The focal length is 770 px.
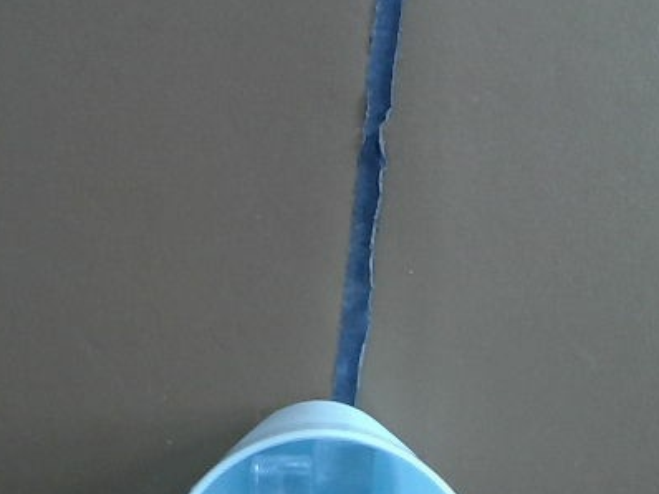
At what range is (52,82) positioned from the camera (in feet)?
0.839

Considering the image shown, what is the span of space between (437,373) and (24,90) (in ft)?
0.560

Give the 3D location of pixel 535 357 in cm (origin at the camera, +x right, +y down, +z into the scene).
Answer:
(6.8, 3.7, 26.1)

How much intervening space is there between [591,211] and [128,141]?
0.157 metres

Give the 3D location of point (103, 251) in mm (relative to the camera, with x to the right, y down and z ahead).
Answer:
(-77, 1, 257)

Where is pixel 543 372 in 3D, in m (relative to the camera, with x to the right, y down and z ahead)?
(0.071, 0.041, 0.262)

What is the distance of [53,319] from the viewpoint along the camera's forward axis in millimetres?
257

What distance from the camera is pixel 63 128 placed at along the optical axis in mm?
256

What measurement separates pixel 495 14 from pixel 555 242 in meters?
0.079

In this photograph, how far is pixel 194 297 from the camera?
258mm

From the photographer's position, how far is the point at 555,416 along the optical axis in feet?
0.859

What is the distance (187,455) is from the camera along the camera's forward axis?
0.849 feet

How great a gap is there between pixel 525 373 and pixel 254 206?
106 mm

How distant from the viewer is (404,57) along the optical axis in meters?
0.258

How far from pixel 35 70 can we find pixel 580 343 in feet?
0.675

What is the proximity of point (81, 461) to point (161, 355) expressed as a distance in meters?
0.046

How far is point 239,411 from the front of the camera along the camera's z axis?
0.850ft

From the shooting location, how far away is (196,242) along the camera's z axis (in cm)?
25.8
